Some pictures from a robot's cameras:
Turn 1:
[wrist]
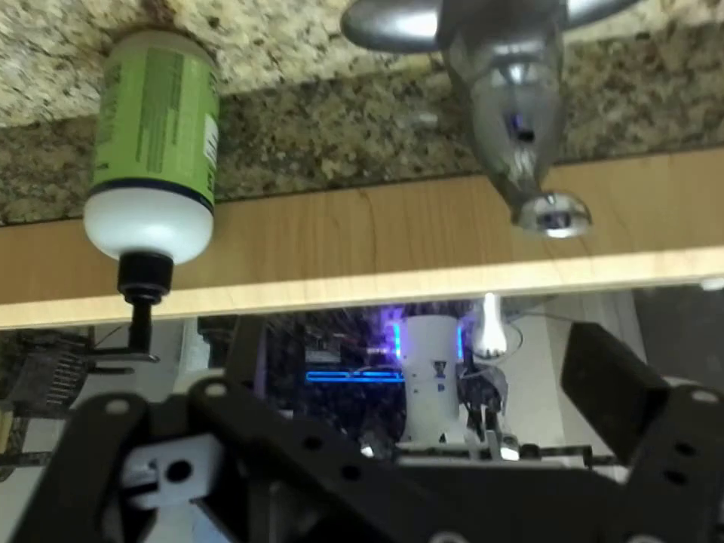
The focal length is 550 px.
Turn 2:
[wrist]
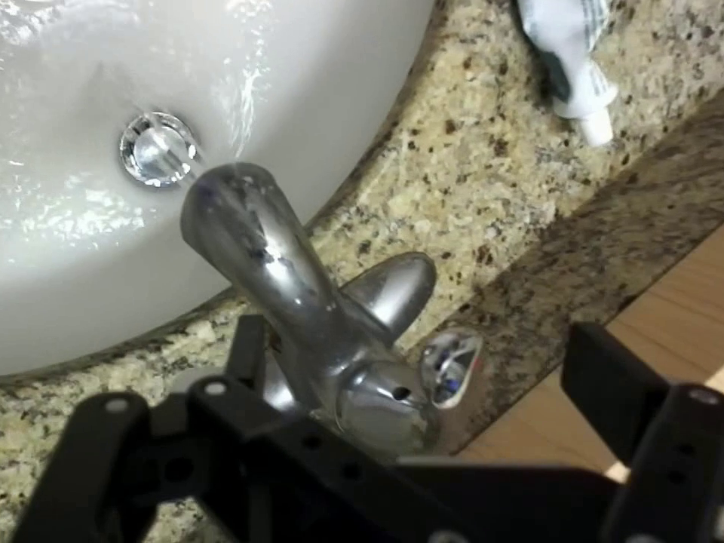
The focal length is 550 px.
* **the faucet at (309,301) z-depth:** 22.0 centimeters.
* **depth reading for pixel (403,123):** 29.6 centimeters.
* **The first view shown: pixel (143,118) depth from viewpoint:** 27.4 centimeters.
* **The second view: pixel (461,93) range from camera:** 30.5 centimeters.
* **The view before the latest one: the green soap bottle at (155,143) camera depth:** 27.1 centimeters.
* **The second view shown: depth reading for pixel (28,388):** 25.2 centimeters.
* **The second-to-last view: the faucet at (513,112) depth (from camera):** 25.0 centimeters.
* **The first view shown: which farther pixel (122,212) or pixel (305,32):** Pixel (305,32).
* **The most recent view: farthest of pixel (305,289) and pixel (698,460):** Pixel (305,289).
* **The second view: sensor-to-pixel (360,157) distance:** 30.7 centimeters.
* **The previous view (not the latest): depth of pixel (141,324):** 27.1 centimeters.
